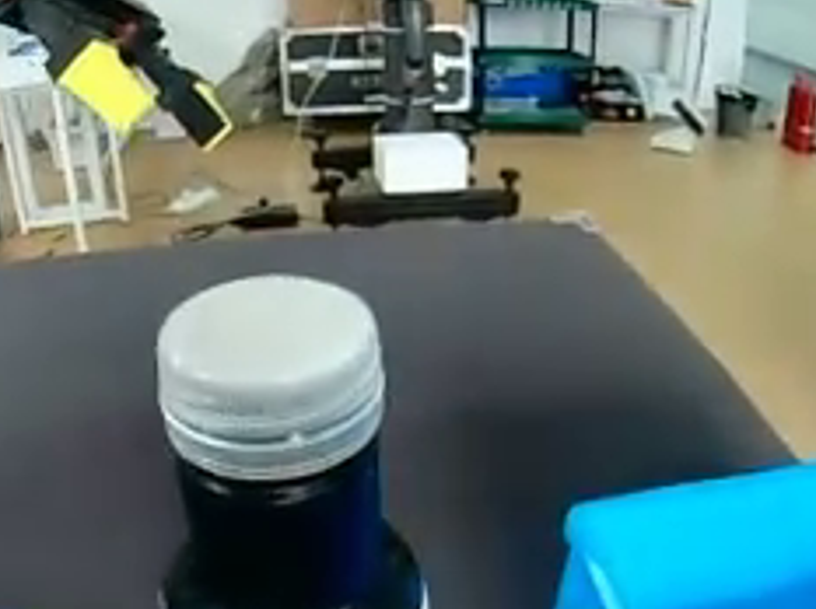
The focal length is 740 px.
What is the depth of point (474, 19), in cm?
356.4
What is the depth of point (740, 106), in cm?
358.4
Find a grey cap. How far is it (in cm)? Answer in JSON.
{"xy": [267, 365], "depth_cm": 12.0}
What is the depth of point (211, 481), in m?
0.13
